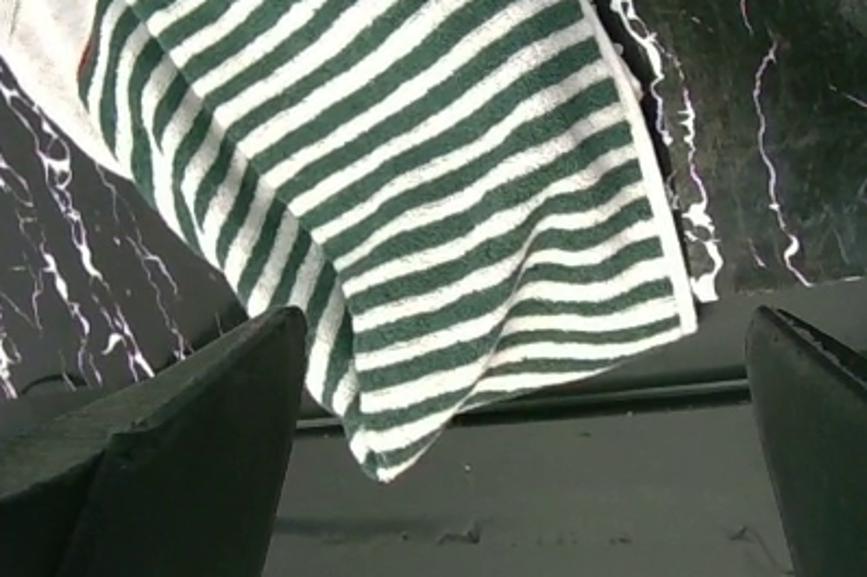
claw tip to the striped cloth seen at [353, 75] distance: 21.3 cm
